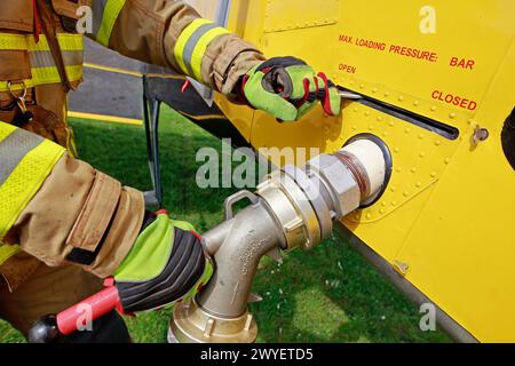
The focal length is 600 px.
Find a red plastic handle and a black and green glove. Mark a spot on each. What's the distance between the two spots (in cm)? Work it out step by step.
Red plastic handle: at (88, 310), depth ≈ 80.6 cm
Black and green glove: at (288, 89), depth ≈ 100.2 cm
Difference across the image ≈ 42.8 cm
Depth difference = 100.2 - 80.6 = 19.6 cm
Total distance = √(difference across the image² + depth difference²) = √(42.8² + 19.6²) = 47.1 cm
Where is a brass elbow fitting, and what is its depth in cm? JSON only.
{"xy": [275, 231], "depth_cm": 92.1}
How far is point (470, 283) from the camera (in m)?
0.900
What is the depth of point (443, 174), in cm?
92.6
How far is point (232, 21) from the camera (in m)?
1.373
